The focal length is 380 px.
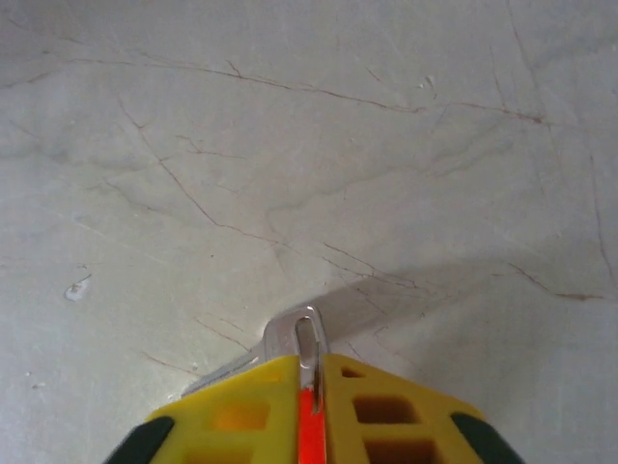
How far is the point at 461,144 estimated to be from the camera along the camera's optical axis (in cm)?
11.7

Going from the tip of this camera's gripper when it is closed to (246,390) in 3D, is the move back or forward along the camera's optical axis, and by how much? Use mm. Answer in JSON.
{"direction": "back", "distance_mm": 20}

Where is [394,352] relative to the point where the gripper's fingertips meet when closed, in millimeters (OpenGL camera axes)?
(26, -1, -22)

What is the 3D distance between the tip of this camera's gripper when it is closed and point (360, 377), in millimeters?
19

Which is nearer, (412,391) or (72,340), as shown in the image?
(412,391)

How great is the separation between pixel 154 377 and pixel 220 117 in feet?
0.29

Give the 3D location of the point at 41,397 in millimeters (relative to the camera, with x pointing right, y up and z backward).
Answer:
(-90, -56, -129)

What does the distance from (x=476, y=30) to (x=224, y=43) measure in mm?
83

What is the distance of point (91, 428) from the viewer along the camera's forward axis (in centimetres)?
12.5

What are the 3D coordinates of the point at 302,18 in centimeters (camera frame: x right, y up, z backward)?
(-0.1, 7.2, -12.7)

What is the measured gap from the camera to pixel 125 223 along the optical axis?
5.11 inches

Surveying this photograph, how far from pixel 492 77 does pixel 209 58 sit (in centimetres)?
9.4

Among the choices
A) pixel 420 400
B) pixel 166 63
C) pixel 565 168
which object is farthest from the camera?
pixel 166 63

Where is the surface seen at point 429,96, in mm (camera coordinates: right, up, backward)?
(40, 43, -120)

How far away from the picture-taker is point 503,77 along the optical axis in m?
0.12

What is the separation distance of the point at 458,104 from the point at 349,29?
44mm

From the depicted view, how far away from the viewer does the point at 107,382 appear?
0.13 metres

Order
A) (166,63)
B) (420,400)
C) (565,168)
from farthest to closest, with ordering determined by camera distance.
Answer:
(166,63)
(565,168)
(420,400)

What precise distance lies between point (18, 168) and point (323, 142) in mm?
111

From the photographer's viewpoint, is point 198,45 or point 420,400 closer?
point 420,400

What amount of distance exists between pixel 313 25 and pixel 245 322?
10.1cm

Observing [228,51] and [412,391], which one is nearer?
[412,391]

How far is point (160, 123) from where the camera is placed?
0.430 ft

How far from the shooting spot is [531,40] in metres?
0.12

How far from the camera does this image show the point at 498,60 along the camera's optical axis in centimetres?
11.8

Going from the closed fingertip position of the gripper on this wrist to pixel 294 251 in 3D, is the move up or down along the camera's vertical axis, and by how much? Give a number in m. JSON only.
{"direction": "up", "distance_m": 0.029}

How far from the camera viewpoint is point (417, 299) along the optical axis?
0.12 metres
